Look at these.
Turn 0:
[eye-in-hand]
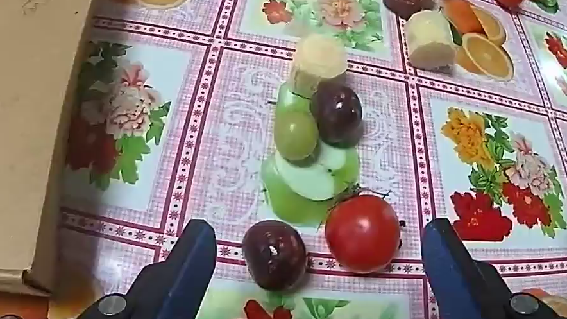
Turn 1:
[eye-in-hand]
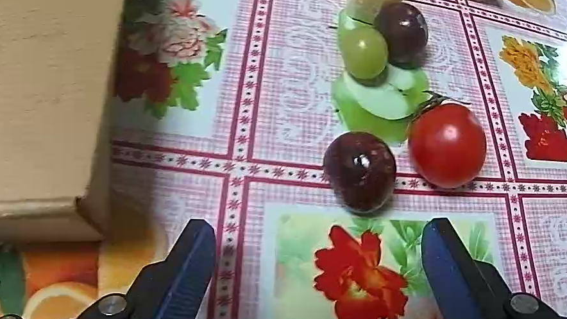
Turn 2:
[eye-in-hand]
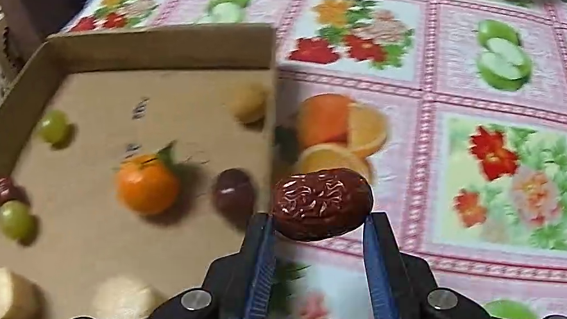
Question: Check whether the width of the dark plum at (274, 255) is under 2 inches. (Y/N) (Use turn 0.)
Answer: Y

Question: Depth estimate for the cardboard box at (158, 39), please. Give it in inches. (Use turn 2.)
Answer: Roughly 10.9 inches from the viewpoint.

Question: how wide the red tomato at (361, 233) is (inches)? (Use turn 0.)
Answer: roughly 1.2 inches

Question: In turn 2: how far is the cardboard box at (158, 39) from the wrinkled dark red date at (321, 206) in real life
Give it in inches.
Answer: Straight line: 8.6 inches.

